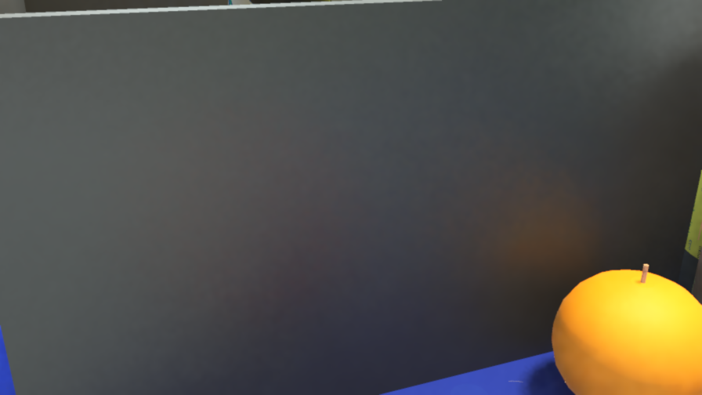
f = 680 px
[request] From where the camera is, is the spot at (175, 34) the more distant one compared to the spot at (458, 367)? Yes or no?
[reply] no
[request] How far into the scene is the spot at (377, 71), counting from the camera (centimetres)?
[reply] 32.0 centimetres from the camera.
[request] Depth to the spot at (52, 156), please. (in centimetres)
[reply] The camera is 28.1 centimetres from the spot at (52, 156).
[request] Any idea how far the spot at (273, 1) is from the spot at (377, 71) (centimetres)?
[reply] It's about 8.0 centimetres.
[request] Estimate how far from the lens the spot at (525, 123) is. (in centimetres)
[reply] About 36.2 centimetres from the camera.
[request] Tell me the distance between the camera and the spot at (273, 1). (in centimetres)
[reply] Roughly 35.8 centimetres from the viewpoint.
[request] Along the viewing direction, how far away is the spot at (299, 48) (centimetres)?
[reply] Approximately 30.2 centimetres.
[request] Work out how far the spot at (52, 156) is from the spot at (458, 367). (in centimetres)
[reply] About 25.7 centimetres apart.
